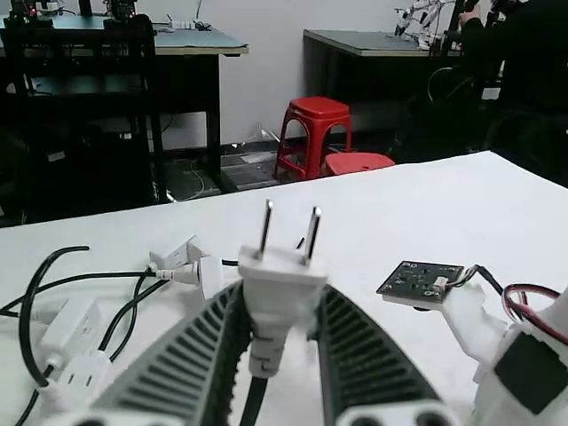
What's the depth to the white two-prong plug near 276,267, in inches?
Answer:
4.4 inches or so.
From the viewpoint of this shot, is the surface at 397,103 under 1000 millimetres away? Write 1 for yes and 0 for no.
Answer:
0
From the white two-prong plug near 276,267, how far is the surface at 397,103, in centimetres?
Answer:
That's roughly 264.9 centimetres.
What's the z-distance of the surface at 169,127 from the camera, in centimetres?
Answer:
That's 209.7 centimetres.
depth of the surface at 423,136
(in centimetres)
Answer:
About 207.2 centimetres from the camera.
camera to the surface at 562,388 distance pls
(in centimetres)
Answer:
The camera is 16.5 centimetres from the surface at 562,388.
